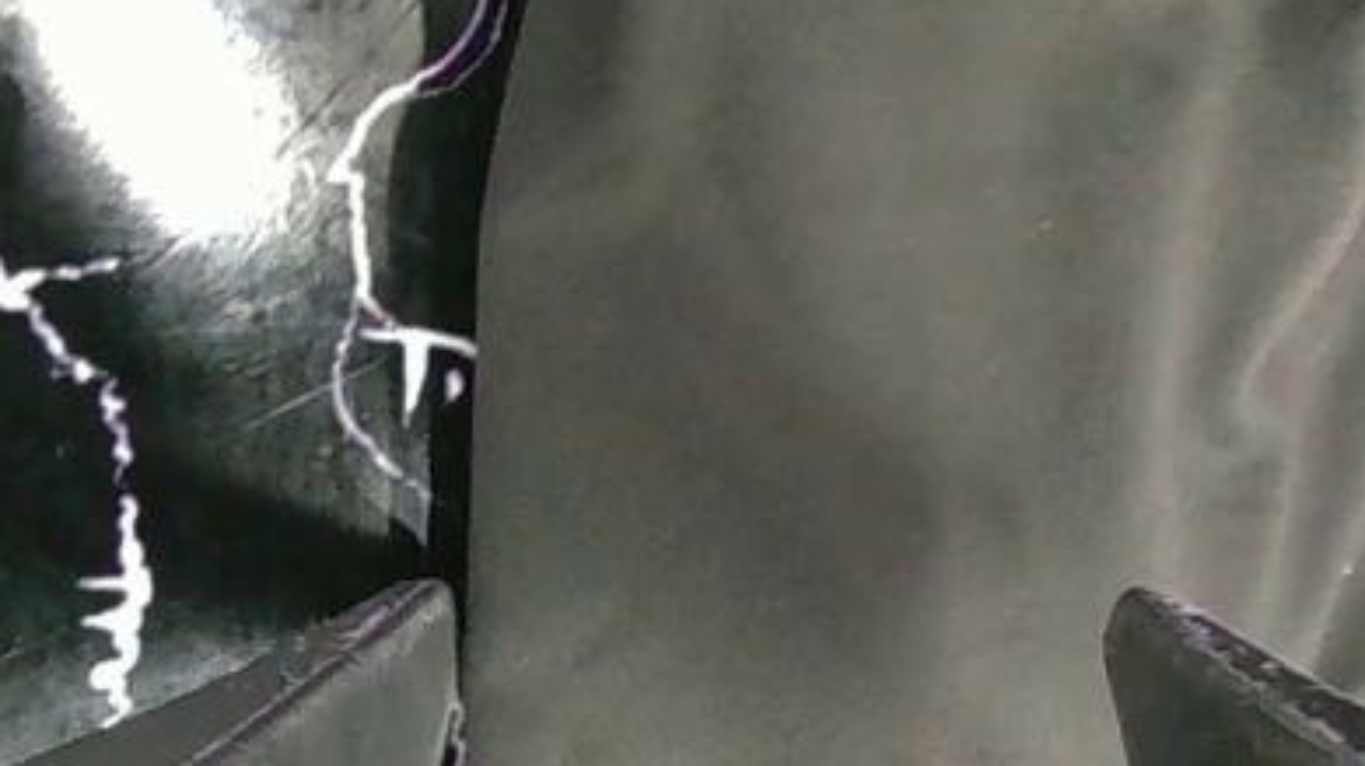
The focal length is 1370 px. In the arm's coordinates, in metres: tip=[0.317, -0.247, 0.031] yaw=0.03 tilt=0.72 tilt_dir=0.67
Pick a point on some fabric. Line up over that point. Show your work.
Fabric: at (1104, 29)
Going straight down, the gripper lands at: (743, 602)
Error right in the image ≈ 0.048 m
Error up in the image ≈ 0.058 m
Image right, in the arm's axes = (cos(yaw), sin(yaw)) = (cos(0.03), sin(0.03)) = (1.000, 0.030)
Image up, in the arm's axes = (-sin(yaw), cos(yaw)) = (-0.030, 1.000)
Move = error right · image right + error up · image up = 0.048 · (1.000, 0.030) + 0.058 · (-0.030, 1.000) = (0.046, 0.059) m
Goal = tip + move = (0.317, -0.247) + (0.046, 0.059) = (0.363, -0.188) m
Distance to move = √(0.046² + 0.059²) = 0.075 m
Lined up before the move (within 0.02 m)? 0.075 ≥ 0.02, so no
